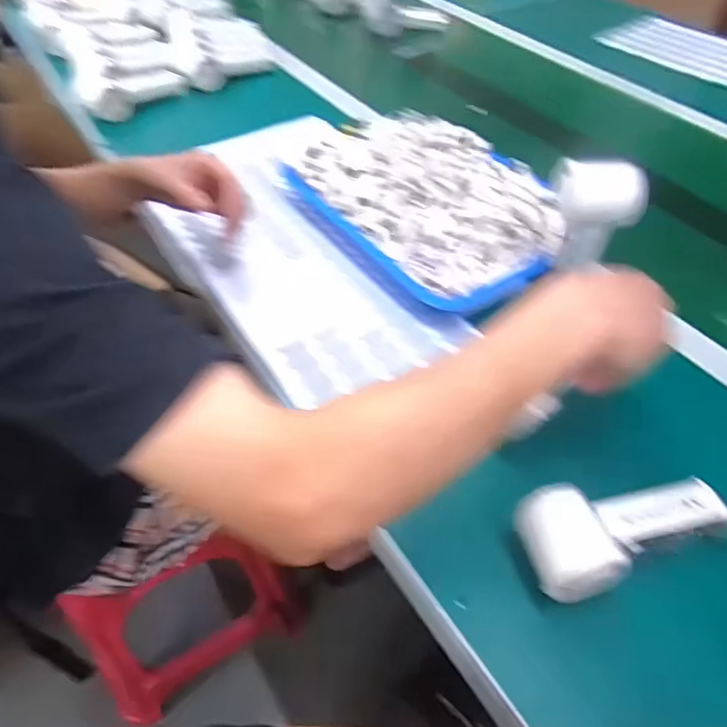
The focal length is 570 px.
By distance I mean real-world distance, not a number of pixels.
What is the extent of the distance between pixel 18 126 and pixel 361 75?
660 millimetres

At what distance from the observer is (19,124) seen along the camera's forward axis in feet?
3.305

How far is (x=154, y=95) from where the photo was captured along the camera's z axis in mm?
885

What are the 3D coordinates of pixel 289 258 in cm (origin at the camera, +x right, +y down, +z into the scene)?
(-8.3, -11.7, 63.6)

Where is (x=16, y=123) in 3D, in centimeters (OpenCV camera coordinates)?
(-61.2, -42.4, 100.4)

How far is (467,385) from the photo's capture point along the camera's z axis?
338 millimetres

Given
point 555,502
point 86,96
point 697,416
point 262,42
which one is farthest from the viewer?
point 262,42

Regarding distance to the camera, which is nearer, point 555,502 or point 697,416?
point 555,502

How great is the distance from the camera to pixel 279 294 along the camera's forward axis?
0.606m

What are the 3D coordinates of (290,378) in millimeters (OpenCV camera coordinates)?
(-69, 14, 533)

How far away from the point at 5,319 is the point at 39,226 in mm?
55

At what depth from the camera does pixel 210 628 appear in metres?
0.943

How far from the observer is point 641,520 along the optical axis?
1.313 ft

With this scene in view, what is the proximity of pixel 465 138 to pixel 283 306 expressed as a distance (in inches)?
12.98

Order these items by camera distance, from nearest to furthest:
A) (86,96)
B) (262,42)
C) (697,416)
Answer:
(697,416) < (86,96) < (262,42)

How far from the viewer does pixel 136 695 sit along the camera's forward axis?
0.881 metres

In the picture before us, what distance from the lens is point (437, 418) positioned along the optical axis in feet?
1.099

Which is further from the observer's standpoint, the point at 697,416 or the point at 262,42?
the point at 262,42

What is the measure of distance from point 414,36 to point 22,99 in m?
0.730

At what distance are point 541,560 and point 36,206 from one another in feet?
1.261

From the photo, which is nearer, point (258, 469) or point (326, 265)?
point (258, 469)

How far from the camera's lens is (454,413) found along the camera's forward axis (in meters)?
0.336

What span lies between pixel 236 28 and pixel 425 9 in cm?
36.3
